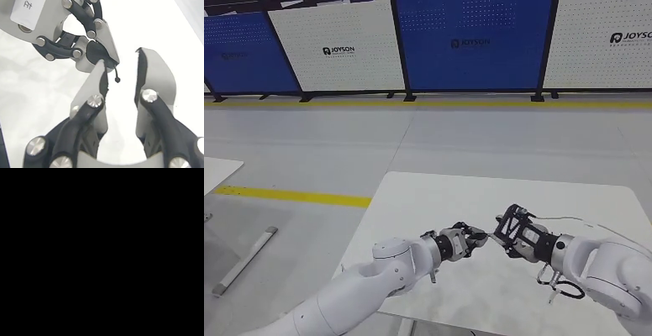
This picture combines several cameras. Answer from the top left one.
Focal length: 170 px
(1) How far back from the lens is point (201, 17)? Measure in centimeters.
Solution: About 141.2 centimeters.
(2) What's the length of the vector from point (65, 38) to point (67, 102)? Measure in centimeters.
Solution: Estimated: 18.1 centimeters.
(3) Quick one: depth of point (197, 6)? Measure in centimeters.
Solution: Maybe 145.1 centimeters.
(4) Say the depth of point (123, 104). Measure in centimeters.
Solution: Point (123, 104) sits about 36.6 centimeters away.
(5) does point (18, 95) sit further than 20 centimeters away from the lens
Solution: Yes
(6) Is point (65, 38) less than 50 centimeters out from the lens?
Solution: Yes
